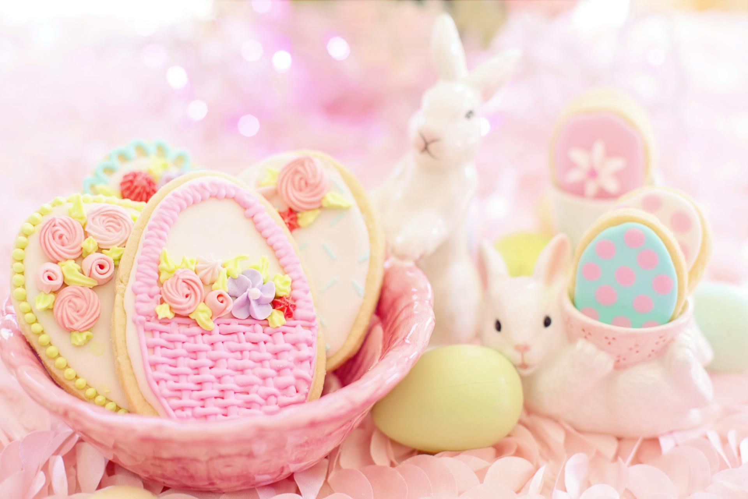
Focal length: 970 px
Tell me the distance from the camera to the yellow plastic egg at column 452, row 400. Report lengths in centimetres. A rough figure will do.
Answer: 42cm
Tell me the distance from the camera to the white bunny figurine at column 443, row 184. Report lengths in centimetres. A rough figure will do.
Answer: 48cm
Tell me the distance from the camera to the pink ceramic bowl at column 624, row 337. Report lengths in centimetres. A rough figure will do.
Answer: 42cm
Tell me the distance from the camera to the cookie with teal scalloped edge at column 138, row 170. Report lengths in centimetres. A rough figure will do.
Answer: 46cm
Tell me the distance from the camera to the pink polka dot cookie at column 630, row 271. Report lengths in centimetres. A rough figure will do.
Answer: 42cm
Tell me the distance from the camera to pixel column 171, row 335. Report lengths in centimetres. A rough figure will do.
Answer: 39cm
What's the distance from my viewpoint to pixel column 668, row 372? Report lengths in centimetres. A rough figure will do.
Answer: 43cm
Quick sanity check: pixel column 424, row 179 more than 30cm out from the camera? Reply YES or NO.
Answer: YES
